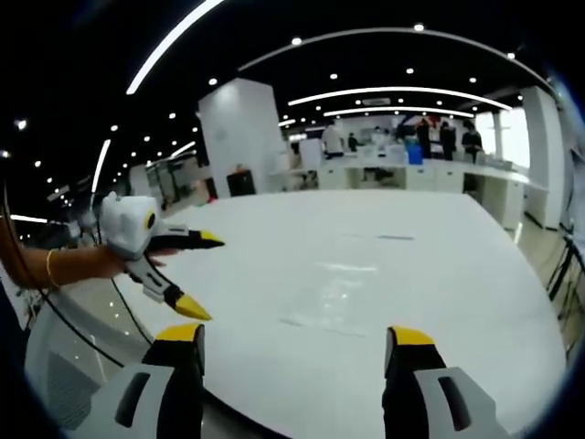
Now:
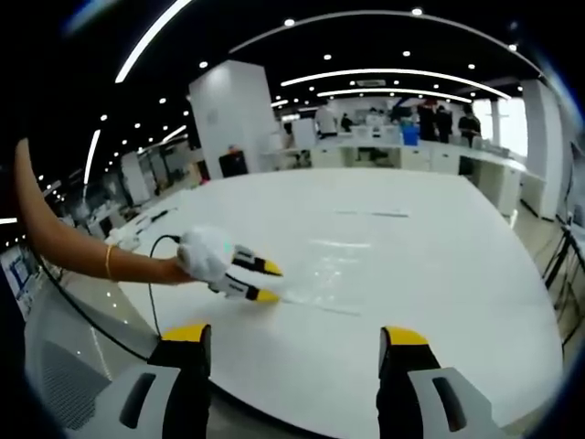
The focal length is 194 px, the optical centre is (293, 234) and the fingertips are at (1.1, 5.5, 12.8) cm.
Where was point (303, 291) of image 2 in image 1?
[308, 313]
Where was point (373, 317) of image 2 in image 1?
[378, 336]
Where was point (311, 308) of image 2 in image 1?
[316, 330]
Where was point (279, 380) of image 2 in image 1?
[280, 397]
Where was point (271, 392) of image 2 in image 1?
[272, 408]
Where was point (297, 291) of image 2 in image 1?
[302, 313]
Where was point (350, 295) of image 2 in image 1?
[355, 317]
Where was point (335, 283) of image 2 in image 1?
[341, 305]
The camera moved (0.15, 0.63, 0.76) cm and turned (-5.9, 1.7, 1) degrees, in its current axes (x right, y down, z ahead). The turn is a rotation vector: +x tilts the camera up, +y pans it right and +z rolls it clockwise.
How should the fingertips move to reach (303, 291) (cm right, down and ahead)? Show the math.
In image 1: (308, 313)
Lens distortion: small
Corrected for the turn = (308, 313) rotated by (5.9, -1.7, -1) degrees = (303, 290)
Parallax in y = 290 - 291 = -1 px, too small to triangulate
Depth ≈ 36.7 cm
Right of the camera ≈ 2.0 cm
Down from the camera ≈ 11.1 cm
From the fingertips = (right, down, depth) - fingertips = (2.0, 11.1, 36.7) - (1.1, 5.5, 12.8) = (0.9, 5.6, 23.9) cm
Between the fingers? no
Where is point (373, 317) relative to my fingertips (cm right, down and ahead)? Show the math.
In image 1: (378, 336)
Lens distortion: too large to triangulate
Depth ≈ 28.2 cm
Right of the camera ≈ 13.3 cm
Down from the camera ≈ 13.9 cm
From the fingertips = (right, down, depth) - fingertips = (13.3, 13.9, 28.2) - (1.1, 5.5, 12.8) = (12.2, 8.4, 15.4) cm
Between the fingers? no
